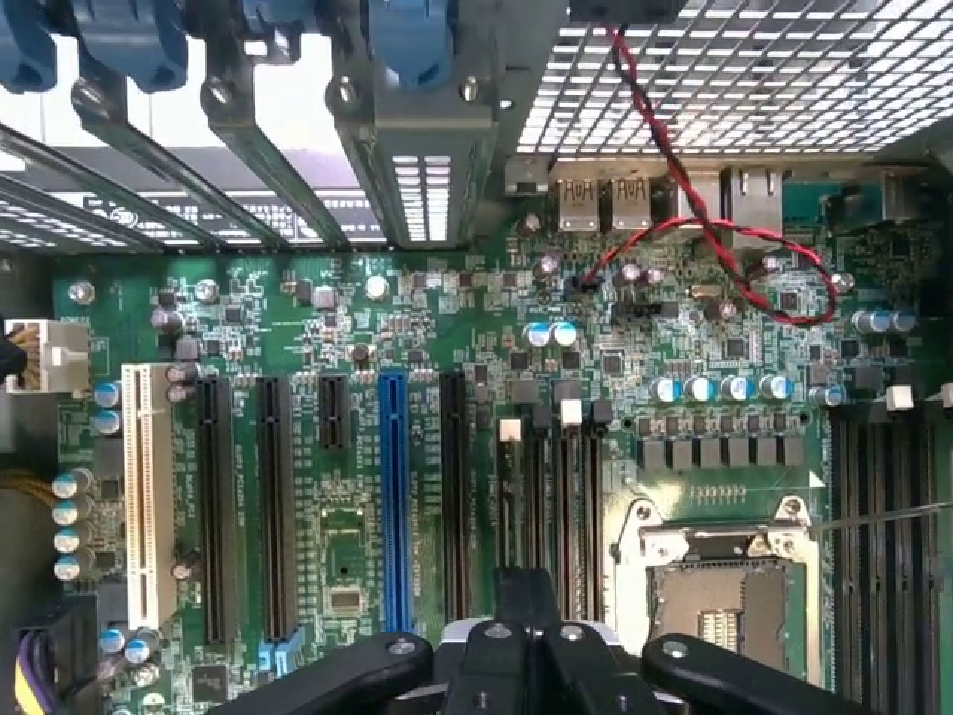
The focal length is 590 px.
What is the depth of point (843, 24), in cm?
10.6
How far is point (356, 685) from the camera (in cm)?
8.2
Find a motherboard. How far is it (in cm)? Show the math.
Position in the image: (313, 447)
Endpoints: (61, 464), (832, 434)
Apparent span = √((832 − 61)² + (464 − 434)²) = 772 px
Physical span ≈ 27.5 cm
Depth = focal length × physical span ÷ apparent span = 590 × 27.5 ÷ 772 = 21.0 cm
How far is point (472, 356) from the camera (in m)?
0.21
